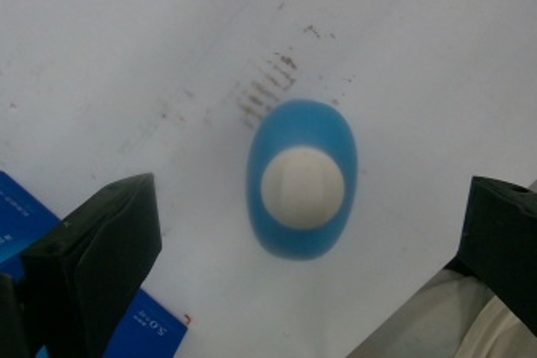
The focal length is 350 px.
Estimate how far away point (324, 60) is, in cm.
30.7
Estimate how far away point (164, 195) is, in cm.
33.6
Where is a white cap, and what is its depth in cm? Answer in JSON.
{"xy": [303, 183], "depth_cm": 12.9}
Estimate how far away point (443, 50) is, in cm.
30.0
